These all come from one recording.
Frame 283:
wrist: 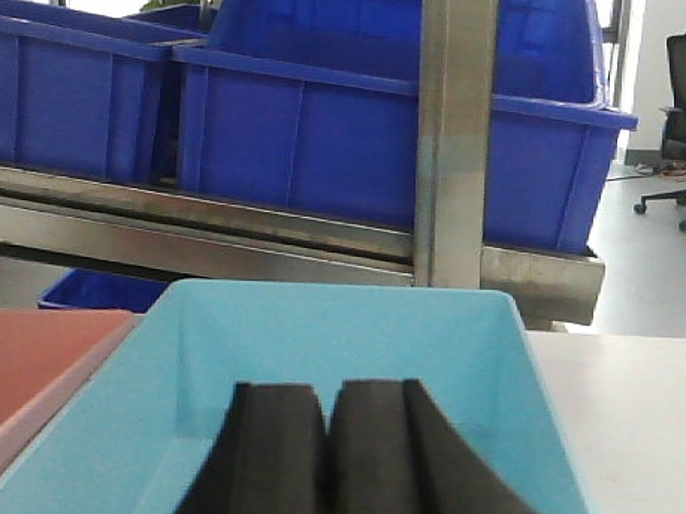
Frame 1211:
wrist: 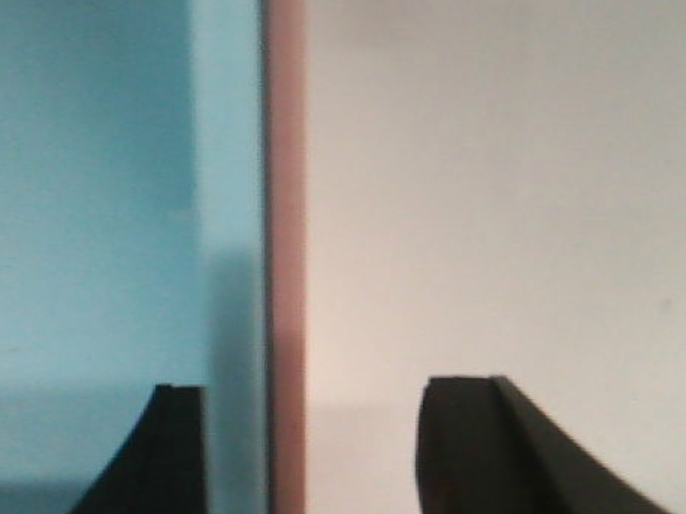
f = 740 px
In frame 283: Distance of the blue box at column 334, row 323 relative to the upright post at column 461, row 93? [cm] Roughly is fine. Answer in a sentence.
Taking depth into account, the upright post at column 461, row 93 and the blue box at column 334, row 323 are 26 centimetres apart.
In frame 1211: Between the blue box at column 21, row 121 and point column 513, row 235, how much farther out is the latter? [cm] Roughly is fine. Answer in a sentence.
Point column 513, row 235 is more remote from the camera than the blue box at column 21, row 121 by 4 centimetres.
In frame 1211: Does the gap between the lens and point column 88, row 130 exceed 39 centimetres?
No.
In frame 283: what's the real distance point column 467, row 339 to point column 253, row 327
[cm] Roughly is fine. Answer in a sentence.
Point column 467, row 339 and point column 253, row 327 sit about 16 centimetres from each other.
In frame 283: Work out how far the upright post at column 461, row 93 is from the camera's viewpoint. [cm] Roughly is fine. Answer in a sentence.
The upright post at column 461, row 93 appears at a camera distance of 65 centimetres.
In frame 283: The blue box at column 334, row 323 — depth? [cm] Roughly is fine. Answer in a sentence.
The blue box at column 334, row 323 lies at roughly 53 centimetres from the camera.
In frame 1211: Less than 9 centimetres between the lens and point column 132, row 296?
No.
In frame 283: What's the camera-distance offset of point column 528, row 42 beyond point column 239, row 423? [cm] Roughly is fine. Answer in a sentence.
The camera's distance to point column 528, row 42 is greater than its distance to point column 239, row 423 by 92 centimetres.
